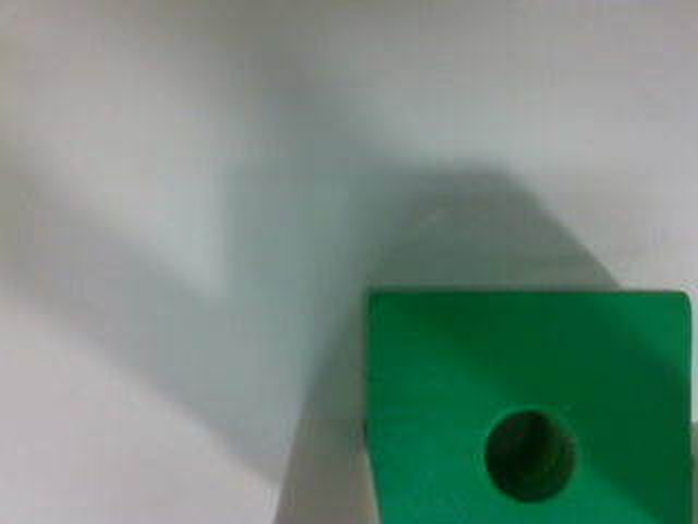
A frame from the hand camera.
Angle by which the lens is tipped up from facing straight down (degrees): 1
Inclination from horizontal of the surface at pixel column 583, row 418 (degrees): 2
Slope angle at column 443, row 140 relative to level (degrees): 0
